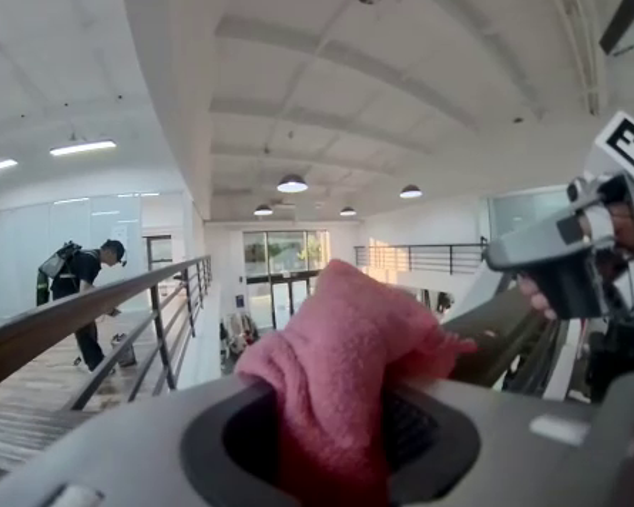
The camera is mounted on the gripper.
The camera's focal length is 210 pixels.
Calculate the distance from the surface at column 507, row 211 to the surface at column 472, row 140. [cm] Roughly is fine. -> 239 cm.
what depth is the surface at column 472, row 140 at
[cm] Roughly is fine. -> 410 cm.
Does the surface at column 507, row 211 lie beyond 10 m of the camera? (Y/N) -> N.
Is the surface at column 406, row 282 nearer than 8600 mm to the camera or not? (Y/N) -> Y.
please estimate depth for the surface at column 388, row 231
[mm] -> 7493 mm.
